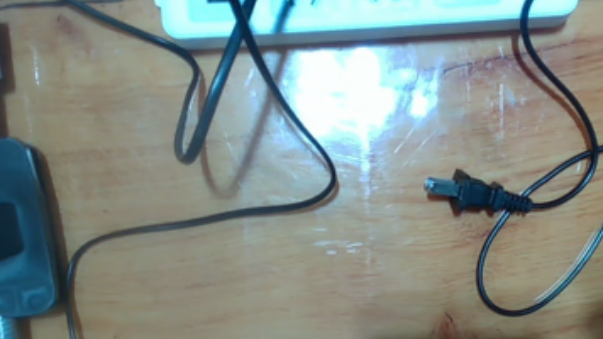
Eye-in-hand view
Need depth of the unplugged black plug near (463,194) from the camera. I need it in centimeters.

39.7 centimeters

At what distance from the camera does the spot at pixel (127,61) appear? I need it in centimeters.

43.7 centimeters

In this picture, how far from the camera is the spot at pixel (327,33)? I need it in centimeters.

40.6 centimeters

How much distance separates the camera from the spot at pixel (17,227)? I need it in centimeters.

40.7 centimeters

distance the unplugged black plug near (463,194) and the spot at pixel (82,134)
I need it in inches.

8.4 inches

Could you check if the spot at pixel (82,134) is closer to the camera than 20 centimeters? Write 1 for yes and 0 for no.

0

